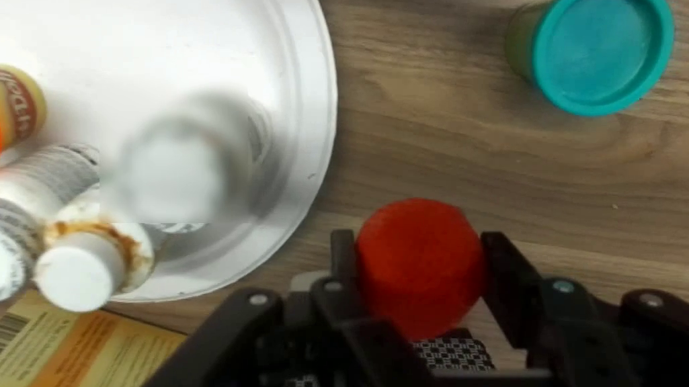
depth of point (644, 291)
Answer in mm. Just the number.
122
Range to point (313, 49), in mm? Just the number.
216
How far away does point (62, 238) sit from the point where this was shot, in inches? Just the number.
6.7
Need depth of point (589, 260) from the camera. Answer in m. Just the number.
0.280
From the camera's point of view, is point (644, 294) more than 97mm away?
Yes.
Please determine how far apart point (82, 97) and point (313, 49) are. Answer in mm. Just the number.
119
